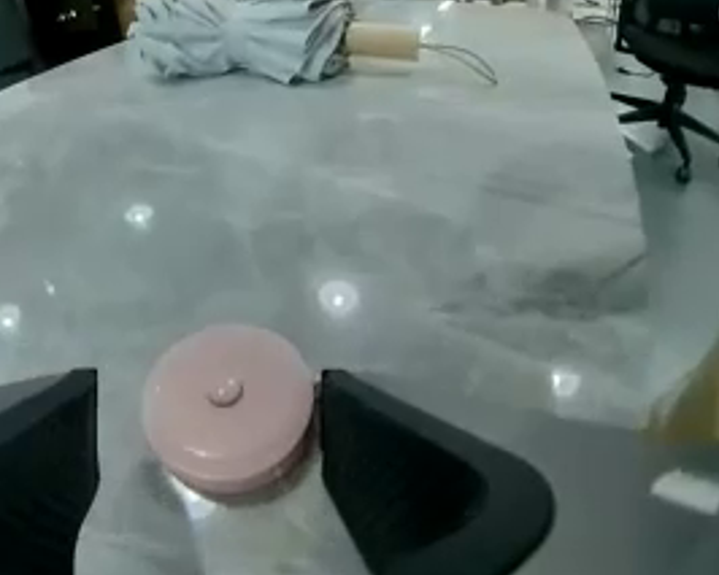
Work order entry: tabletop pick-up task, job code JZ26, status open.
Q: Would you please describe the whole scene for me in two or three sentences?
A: Two black gripper jaws sit on either side of a round pink object on a shiny grey marbled table. A pale folded umbrella with a light wooden-looking handle and a cord loop lies toward the back of the table. A black office chair with wheels stands on the floor at the upper right.
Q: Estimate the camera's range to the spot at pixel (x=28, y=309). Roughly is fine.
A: Approximately 0.14m.
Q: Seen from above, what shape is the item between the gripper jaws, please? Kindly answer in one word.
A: Round
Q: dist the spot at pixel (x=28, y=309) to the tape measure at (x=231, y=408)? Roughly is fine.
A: Roughly 0.12m in a straight line.
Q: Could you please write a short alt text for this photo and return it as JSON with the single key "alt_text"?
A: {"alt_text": "A round pink object between two black gripper jaws on a glossy grey table, with a folded umbrella behind it"}
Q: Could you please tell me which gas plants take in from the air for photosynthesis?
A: Plants take in carbon dioxide from the air for photosynthesis.
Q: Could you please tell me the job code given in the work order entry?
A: JZ26
